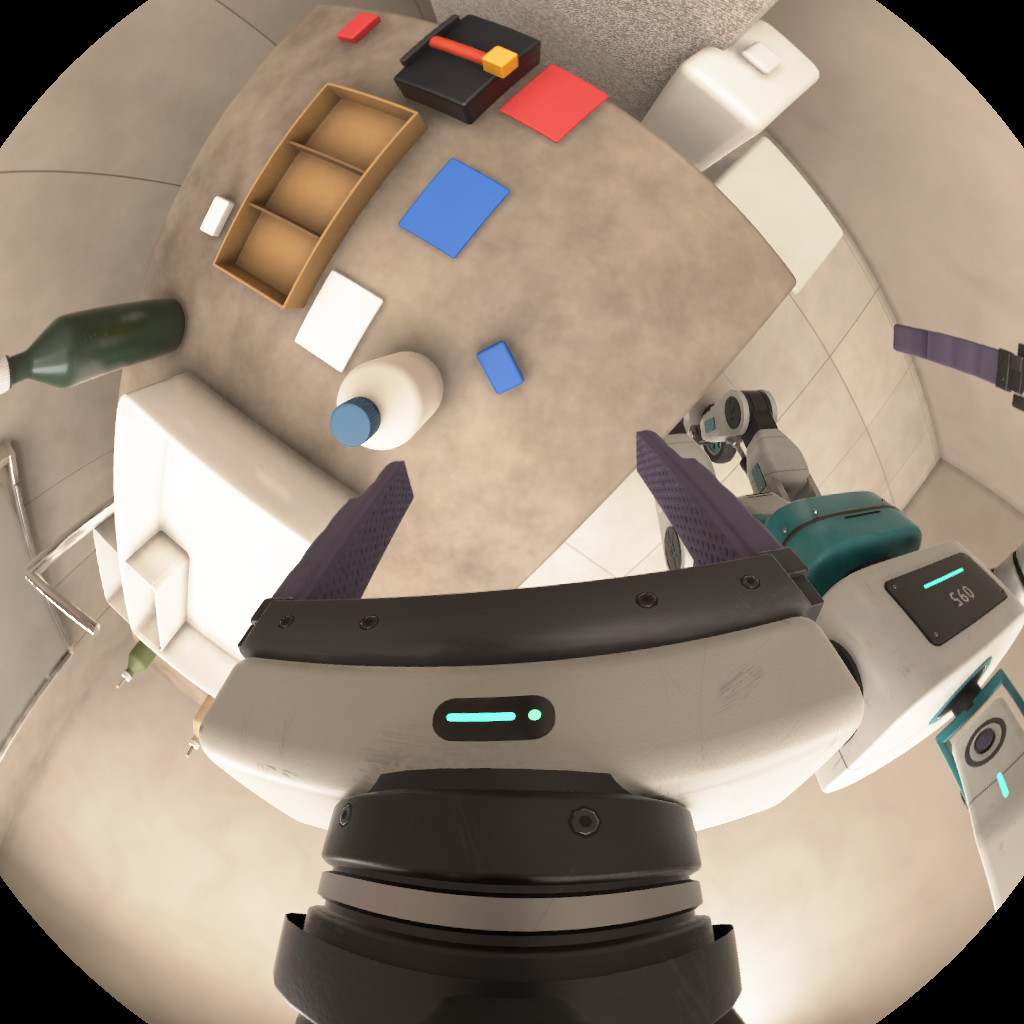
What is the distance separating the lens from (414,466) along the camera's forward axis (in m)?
0.46

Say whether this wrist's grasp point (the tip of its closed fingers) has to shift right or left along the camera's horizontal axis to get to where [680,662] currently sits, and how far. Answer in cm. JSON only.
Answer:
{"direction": "right", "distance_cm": 2.3}

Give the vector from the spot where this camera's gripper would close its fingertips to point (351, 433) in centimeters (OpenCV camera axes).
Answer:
(-12.9, -3.4, 6.4)

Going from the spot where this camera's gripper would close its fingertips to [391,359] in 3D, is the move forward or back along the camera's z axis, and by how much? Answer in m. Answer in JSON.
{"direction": "forward", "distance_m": 0.110}

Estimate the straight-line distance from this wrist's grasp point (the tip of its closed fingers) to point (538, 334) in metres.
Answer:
0.24

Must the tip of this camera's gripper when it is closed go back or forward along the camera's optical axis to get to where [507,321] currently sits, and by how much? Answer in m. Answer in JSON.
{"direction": "forward", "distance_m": 0.166}

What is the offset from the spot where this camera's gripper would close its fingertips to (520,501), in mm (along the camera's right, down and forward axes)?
(6, 13, 269)

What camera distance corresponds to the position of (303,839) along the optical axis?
50.10 inches

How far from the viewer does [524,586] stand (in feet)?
5.33

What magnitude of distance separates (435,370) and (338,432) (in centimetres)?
15.4

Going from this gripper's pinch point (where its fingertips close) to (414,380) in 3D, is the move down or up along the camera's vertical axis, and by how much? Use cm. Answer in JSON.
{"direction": "up", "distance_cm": 9.0}

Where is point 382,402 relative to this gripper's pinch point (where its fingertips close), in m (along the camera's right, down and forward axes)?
(-0.112, -0.064, 0.086)

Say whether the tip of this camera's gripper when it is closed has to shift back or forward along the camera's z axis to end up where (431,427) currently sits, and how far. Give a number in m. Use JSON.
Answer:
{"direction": "forward", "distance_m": 0.226}

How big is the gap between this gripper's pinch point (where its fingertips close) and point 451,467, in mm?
263

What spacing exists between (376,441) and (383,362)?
0.07m

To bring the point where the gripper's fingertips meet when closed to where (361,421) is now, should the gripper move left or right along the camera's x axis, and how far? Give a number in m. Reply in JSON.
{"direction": "left", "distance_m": 0.119}

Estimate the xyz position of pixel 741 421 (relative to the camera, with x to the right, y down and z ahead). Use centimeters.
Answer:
(56.3, -22.2, 79.5)

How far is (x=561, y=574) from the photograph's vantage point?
158.8 cm

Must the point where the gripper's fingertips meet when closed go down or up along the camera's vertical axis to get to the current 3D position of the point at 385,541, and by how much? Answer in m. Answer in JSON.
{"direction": "down", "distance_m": 0.040}

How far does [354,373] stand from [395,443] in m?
0.07
